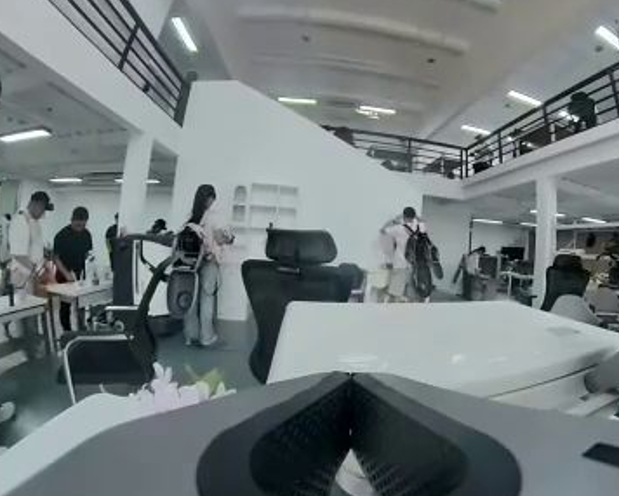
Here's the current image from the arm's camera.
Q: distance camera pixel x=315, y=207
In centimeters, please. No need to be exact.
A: Roughly 402 centimeters
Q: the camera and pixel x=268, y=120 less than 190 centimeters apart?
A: No
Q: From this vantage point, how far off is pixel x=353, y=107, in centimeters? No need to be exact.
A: Roughly 788 centimeters
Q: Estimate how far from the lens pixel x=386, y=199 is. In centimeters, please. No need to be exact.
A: Roughly 419 centimeters
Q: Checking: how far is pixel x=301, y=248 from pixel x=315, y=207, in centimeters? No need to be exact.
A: Roughly 294 centimeters
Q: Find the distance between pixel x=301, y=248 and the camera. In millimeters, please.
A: Roughly 1141 millimeters
